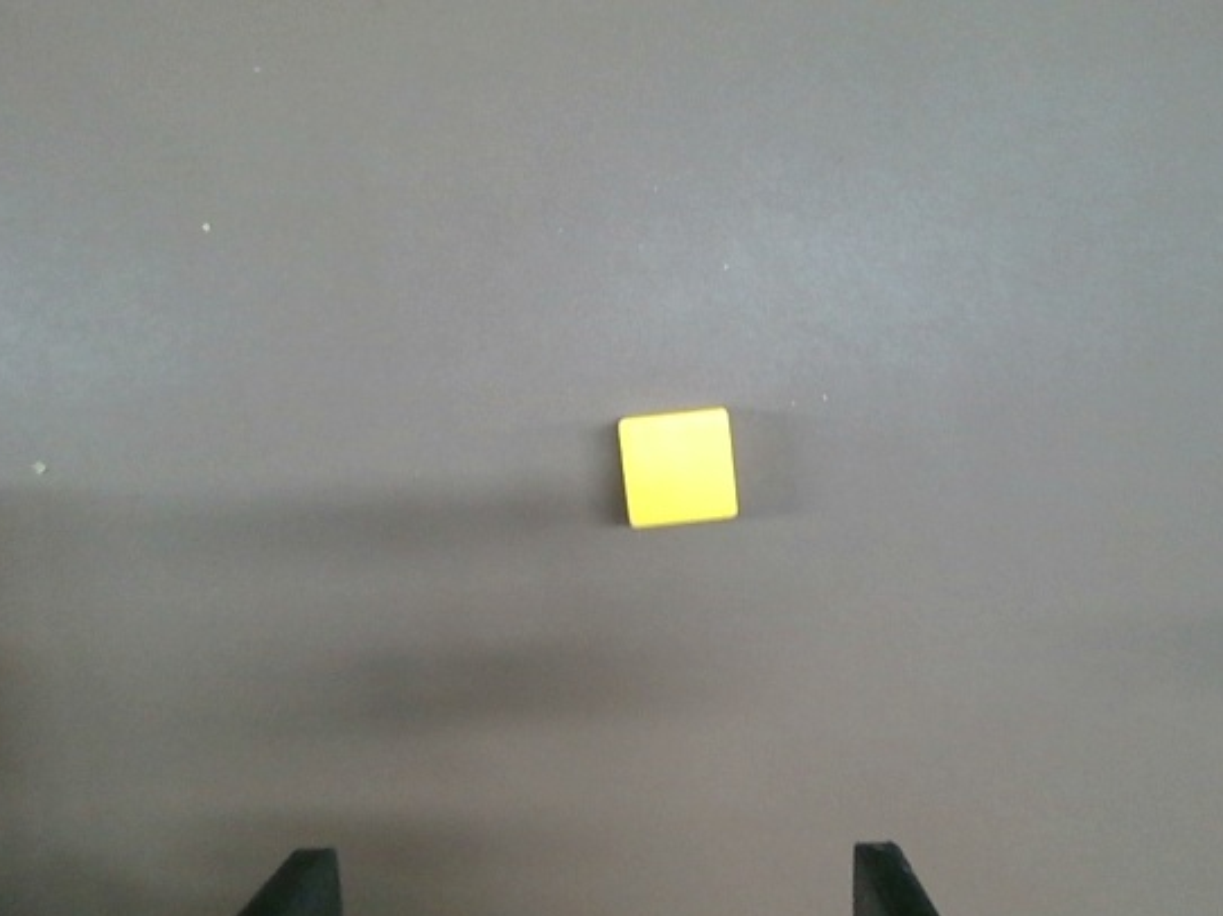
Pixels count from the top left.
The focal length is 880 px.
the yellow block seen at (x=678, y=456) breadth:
2.0 inches.
